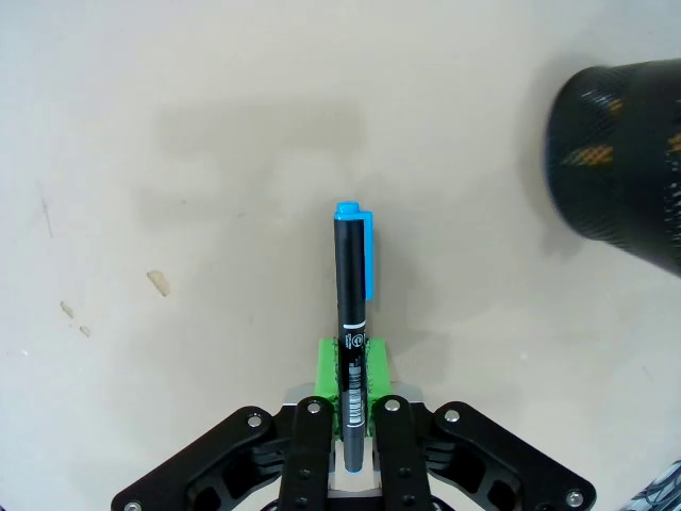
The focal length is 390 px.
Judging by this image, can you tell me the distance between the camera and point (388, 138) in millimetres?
138

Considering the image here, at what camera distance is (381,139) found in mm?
138

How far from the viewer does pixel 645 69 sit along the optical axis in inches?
3.45

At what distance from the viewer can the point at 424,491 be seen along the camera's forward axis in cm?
7.2

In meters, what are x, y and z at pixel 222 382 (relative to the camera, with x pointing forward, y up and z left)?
(0.168, -0.057, 0.054)

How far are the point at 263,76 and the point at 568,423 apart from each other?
24.2cm

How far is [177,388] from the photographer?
168 mm

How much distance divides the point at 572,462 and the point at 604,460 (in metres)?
0.038

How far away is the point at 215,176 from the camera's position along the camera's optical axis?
0.457 feet

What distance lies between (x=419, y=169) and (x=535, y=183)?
0.051 m

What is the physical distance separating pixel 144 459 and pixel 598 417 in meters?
0.279

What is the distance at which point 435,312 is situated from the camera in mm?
161

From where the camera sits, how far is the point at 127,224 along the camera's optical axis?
0.469ft

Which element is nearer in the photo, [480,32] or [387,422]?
[387,422]

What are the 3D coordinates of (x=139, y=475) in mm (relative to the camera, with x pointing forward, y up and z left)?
(189, -132, 123)

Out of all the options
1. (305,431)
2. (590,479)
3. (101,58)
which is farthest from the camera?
(590,479)

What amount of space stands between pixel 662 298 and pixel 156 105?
0.896ft

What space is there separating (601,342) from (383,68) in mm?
176

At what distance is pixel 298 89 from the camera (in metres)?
0.131

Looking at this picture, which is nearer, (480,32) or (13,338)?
(480,32)

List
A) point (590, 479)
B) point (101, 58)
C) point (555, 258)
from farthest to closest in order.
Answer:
point (590, 479) → point (555, 258) → point (101, 58)

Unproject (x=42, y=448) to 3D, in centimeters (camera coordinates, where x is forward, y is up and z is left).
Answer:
(18.4, -12.9, 20.4)
